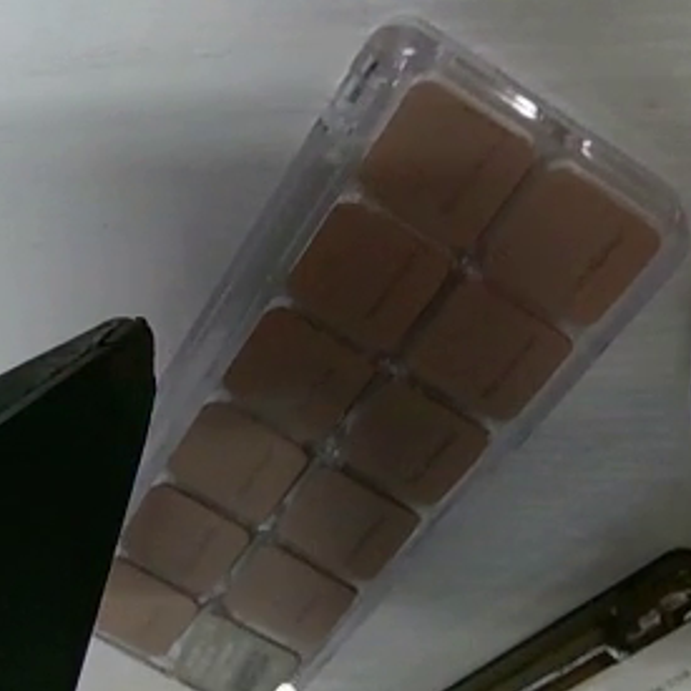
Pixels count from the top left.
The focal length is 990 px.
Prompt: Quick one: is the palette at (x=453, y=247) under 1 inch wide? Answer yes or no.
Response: no

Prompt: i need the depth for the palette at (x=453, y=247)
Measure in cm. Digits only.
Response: 14

